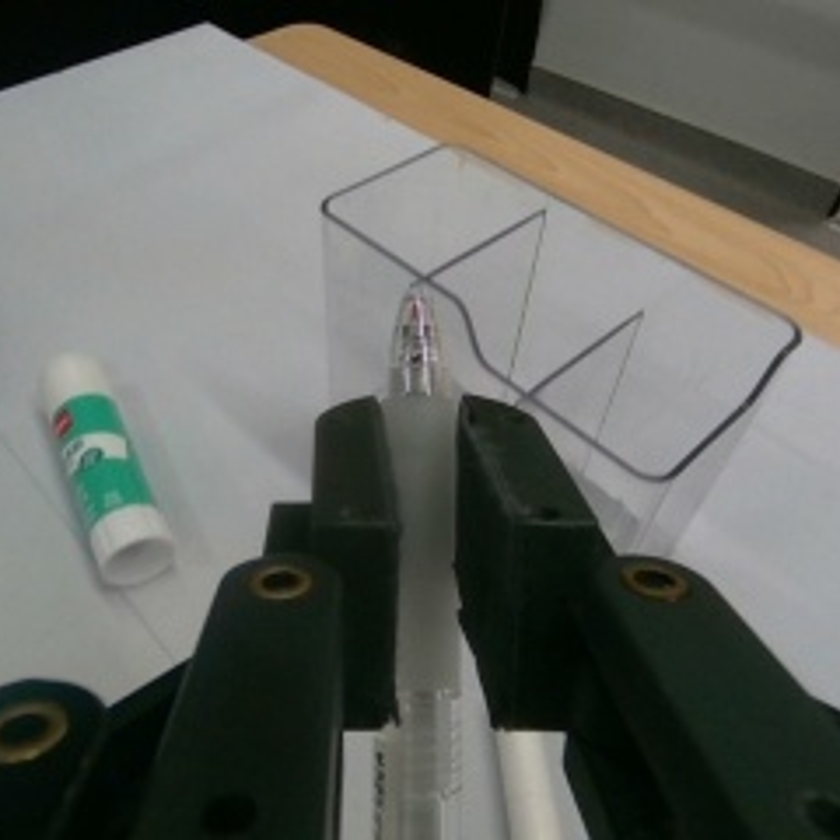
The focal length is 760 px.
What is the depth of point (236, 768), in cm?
4.9
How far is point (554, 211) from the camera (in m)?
0.235
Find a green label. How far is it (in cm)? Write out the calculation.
Pixel: (103, 470)
Edges: (67, 467), (126, 445)
Size in the image = √((126 − 67)² + (467 − 445)²) = 63 px
Actual size ≈ 2.1 cm
Depth = focal length × actual size ÷ size in the image = 760 × 2.1 ÷ 63 = 25.3 cm
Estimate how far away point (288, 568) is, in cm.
7.2
